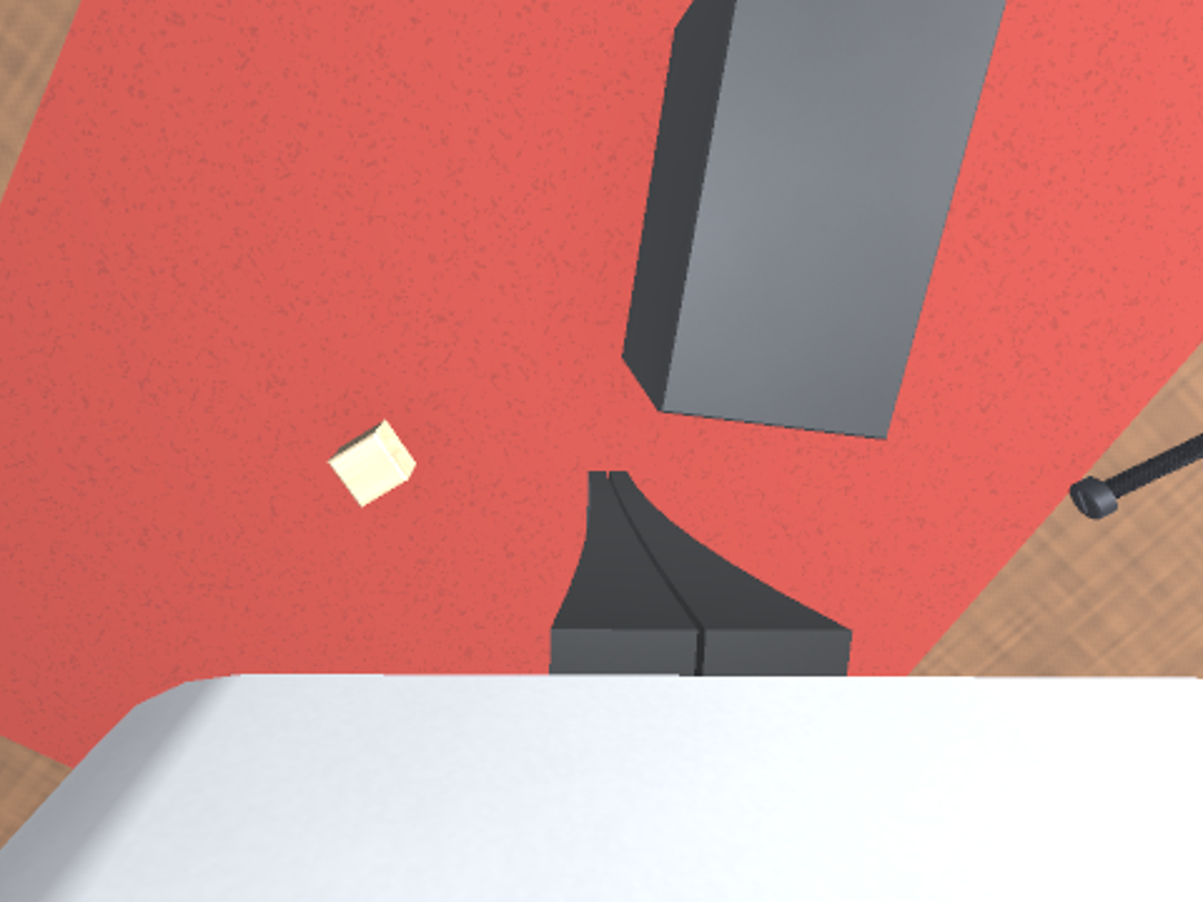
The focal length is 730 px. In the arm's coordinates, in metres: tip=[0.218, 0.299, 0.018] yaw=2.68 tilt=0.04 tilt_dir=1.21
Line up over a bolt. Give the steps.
Bolt: pixel (1104, 492)
Going straight down, the gripper lands at: (580, 406)
Offset right in the picture ≈ 0.190 m
Offset up in the picture ≈ -0.027 m
Picture right, in the arm's axes = (cos(yaw), sin(yaw)) = (cos(2.68), sin(2.68)) = (-0.895, 0.445)
Picture up, in the arm's axes = (-sin(yaw), cos(yaw)) = (-0.445, -0.895)
Move = offset right × picture right + offset up × picture up = 0.190 × (-0.895, 0.445) + (-0.027) × (-0.445, -0.895) = (-0.158, 0.109) m
New position = tip + move = (0.218, 0.299) + (-0.158, 0.109) = (0.060, 0.408) m
Length of the move = √((-0.158)² + 0.109²) = 0.192 m
Lined up before moving (within 0.02 m)? 0.192 ≥ 0.02, so no
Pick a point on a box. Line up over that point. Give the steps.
Box: pixel (800, 204)
Going straight down, the gripper lands at: (580, 406)
Offset right in the picture ≈ 0.044 m
Offset up in the picture ≈ 0.067 m
Picture right, in the arm's axes = (cos(yaw), sin(yaw)) = (cos(2.68), sin(2.68)) = (-0.895, 0.445)
Picture up, in the arm's axes = (-sin(yaw), cos(yaw)) = (-0.445, -0.895)
Move = offset right × picture right + offset up × picture up = 0.044 × (-0.895, 0.445) + 0.067 × (-0.445, -0.895) = (-0.069, -0.040) m
New position = tip + move = (0.218, 0.299) + (-0.069, -0.040) = (0.149, 0.259) m
Length of the move = √((-0.069)² + (-0.040)²) = 0.080 m
Lined up before moving (within 0.02 m)? 0.080 ≥ 0.02, so no
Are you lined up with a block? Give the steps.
Block: pixel (372, 464)
Going straight down, the gripper lands at: (580, 406)
Offset right in the picture ≈ -0.073 m
Offset up in the picture ≈ -0.017 m
Picture right, in the arm's axes = (cos(yaw), sin(yaw)) = (cos(2.68), sin(2.68)) = (-0.895, 0.445)
Picture up, in the arm's axes = (-sin(yaw), cos(yaw)) = (-0.445, -0.895)
Move = offset right × picture right + offset up × picture up = -0.073 × (-0.895, 0.445) + (-0.017) × (-0.445, -0.895) = (0.073, -0.017) m
New position = tip + move = (0.218, 0.299) + (0.073, -0.017) = (0.291, 0.282) m
Length of the move = √(0.073² + (-0.017)²) = 0.075 m
Lined up (within 0.02 m)? 0.075 ≥ 0.02, so no
